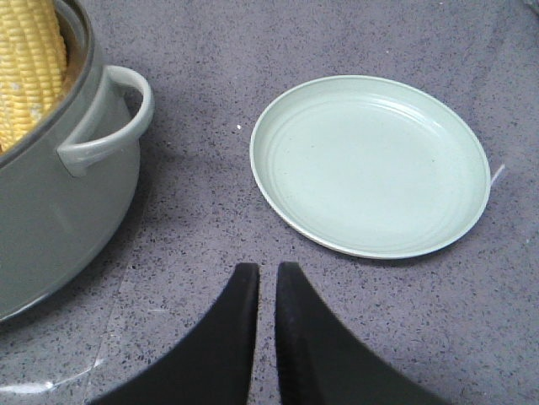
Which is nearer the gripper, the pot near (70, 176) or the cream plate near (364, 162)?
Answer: The pot.
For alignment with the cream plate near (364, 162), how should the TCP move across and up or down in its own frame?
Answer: Right: 0.087 m; down: 0.040 m.
